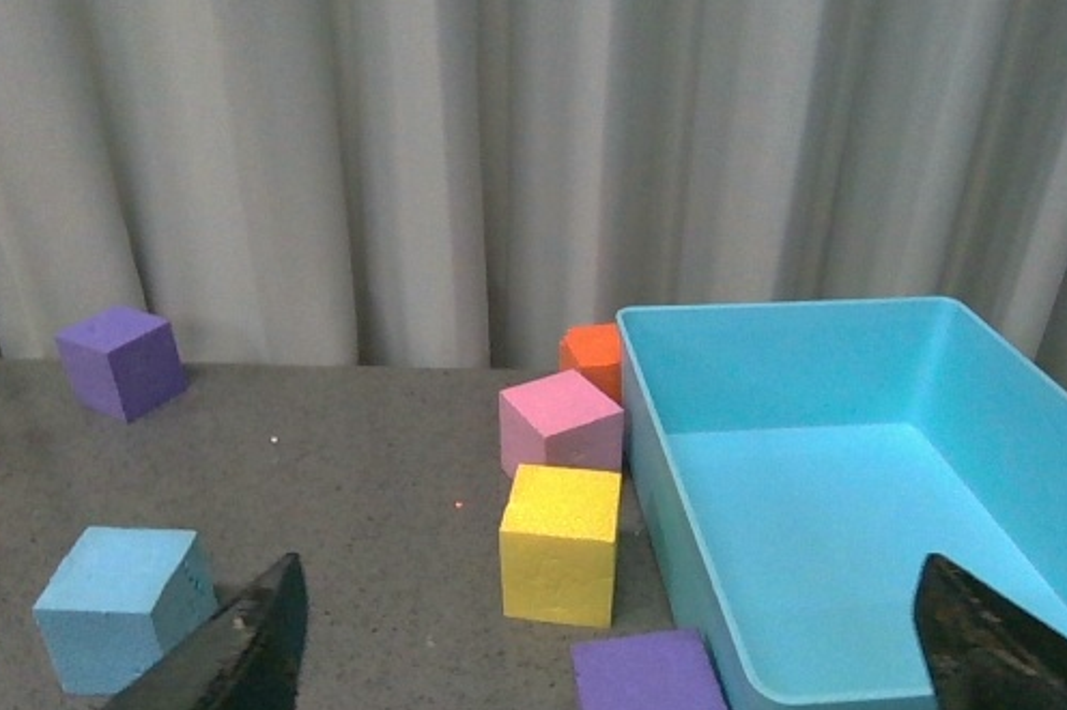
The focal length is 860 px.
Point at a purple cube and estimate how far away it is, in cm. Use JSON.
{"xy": [119, 353], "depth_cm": 63.0}
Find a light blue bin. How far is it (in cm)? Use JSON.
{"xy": [820, 444], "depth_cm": 61.2}
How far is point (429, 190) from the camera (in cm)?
65.1
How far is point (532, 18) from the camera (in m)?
0.62
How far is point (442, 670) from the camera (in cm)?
44.3
